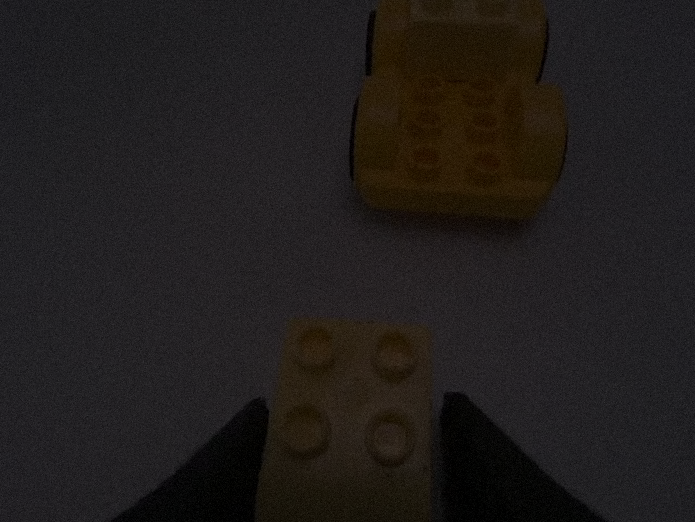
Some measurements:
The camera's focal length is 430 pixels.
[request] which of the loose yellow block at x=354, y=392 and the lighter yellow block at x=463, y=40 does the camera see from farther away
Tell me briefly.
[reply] The lighter yellow block, it's more distant.
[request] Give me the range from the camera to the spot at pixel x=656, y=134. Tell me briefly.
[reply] The camera is 15.2 cm from the spot at pixel x=656, y=134.
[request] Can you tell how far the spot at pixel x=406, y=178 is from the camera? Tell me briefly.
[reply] It's 11.5 cm away.
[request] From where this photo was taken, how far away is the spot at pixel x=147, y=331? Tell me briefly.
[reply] I'd estimate 11.6 cm.
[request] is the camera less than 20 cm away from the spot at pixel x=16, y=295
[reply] Yes.
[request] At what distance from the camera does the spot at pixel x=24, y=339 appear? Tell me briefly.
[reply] Roughly 11.5 cm.
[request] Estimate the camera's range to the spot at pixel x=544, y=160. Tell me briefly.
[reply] I'd say 11.0 cm.
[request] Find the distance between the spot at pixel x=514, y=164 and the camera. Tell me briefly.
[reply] The spot at pixel x=514, y=164 sits about 11.3 cm away.
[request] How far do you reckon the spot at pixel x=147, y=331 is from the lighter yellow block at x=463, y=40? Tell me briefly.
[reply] ~12.3 cm
